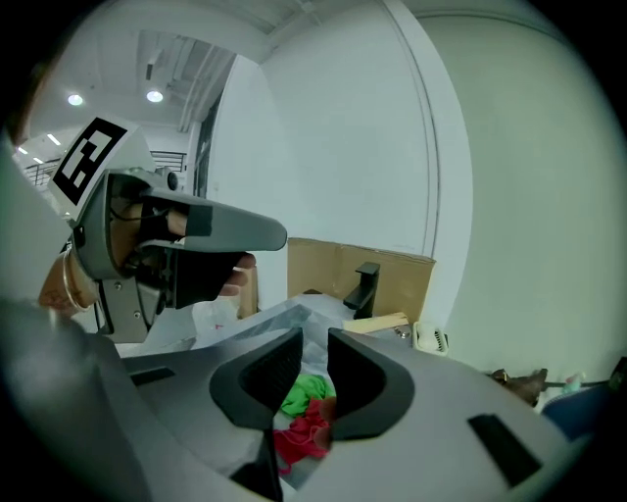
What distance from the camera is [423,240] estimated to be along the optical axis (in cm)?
38.3

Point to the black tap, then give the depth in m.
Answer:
(364, 285), 0.380 m

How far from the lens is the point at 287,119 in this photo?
2.109 feet

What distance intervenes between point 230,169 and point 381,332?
157.6cm

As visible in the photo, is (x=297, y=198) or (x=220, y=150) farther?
(x=220, y=150)

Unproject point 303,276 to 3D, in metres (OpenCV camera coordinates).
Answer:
(-0.059, 0.098, 0.684)

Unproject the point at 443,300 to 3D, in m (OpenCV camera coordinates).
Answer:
(0.369, 0.131, 0.340)

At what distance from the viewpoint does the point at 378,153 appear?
0.423m

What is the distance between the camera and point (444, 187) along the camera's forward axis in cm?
30.5

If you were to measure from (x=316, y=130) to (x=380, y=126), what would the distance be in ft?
0.959

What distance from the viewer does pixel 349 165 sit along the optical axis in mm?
495

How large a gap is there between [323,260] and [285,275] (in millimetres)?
296

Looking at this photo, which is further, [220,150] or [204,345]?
[220,150]

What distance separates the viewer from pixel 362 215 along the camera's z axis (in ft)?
1.622

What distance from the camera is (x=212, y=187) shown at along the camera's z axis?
58.94 inches

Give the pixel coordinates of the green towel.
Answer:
(306, 393)

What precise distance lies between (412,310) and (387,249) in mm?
208

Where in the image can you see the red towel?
[305, 432]

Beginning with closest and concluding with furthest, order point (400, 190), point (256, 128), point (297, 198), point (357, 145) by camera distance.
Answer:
1. point (400, 190)
2. point (357, 145)
3. point (297, 198)
4. point (256, 128)

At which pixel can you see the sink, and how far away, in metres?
(295, 317), 0.491 metres

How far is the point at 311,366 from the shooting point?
38.3cm
